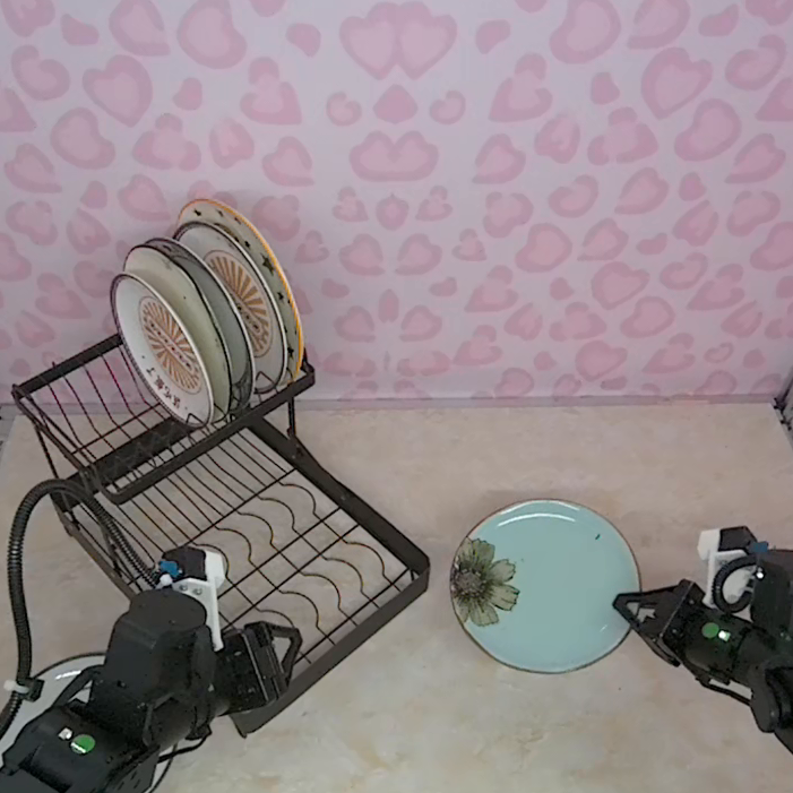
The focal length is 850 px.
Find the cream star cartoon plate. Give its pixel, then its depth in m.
(192, 213), 0.902 m
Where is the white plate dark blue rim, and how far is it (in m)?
(221, 300), 0.828 m
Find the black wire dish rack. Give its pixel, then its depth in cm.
(289, 542), 105.3 cm
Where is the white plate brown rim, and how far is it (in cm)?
(172, 290), 86.8 cm
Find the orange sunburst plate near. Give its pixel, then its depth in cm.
(151, 343), 94.9 cm
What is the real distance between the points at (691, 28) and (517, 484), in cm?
55.9
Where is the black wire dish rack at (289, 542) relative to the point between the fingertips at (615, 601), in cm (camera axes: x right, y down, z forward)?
-35.3, -4.9, 16.9
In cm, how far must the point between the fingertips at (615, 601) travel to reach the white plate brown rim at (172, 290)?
56.1
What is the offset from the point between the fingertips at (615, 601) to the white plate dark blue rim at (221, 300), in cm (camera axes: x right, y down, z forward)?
-40.4, -30.2, -5.6
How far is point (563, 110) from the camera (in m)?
0.942
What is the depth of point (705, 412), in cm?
123.1
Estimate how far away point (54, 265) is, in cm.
108.7
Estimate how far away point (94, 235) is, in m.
1.054
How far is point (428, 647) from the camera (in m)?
0.984
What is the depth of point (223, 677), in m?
0.693
